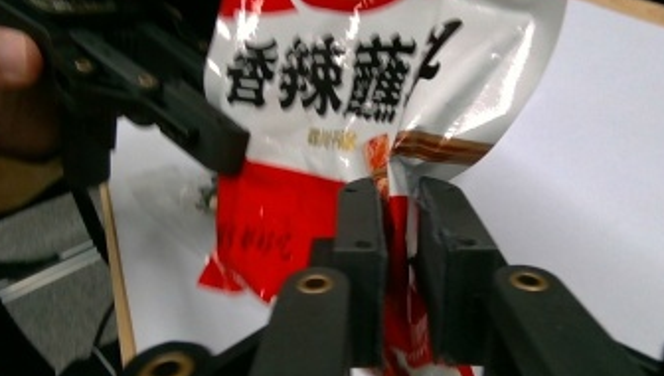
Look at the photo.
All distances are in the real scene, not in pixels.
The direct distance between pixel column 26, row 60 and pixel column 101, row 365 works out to 27.2cm.
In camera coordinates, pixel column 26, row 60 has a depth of 17.8cm.
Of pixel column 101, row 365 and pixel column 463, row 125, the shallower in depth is pixel column 463, row 125.
